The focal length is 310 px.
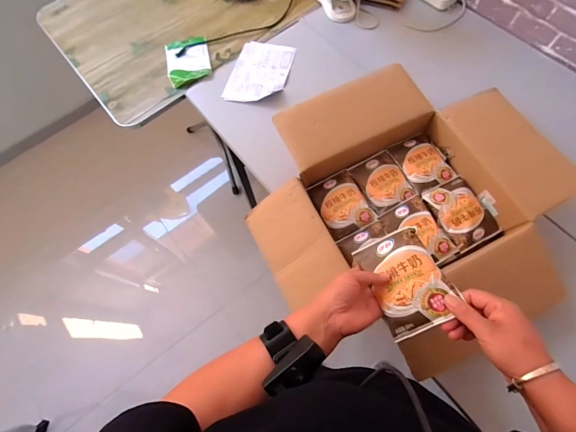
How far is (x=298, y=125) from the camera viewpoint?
0.61 m

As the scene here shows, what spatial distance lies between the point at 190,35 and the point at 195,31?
21 millimetres

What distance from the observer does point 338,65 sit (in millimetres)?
829

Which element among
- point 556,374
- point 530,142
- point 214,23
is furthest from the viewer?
point 214,23

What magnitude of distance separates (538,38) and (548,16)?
50mm

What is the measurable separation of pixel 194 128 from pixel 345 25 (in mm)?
1020

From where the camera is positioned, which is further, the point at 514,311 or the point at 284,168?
the point at 284,168

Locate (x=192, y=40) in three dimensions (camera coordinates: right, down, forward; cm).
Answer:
(-27.1, -49.6, 87.5)

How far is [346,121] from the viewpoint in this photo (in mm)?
625

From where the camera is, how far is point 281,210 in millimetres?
578

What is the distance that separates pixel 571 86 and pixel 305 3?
0.74 meters

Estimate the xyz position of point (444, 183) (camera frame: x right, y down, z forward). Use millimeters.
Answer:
(315, -65, 622)

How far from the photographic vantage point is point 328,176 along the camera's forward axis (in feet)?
2.10

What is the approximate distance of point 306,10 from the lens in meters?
0.90

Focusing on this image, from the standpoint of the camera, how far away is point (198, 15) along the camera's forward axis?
90.6cm

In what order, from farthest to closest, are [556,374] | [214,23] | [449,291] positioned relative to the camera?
1. [214,23]
2. [449,291]
3. [556,374]

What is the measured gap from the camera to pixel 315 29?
87.0 centimetres

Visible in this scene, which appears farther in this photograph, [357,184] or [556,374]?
[357,184]

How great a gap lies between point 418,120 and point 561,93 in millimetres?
498

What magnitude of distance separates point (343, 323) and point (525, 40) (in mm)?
938

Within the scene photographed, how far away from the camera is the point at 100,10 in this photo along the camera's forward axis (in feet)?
3.00

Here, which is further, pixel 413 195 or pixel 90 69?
pixel 90 69

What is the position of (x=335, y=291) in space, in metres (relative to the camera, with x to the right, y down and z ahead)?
(0.061, 0.095, 0.391)
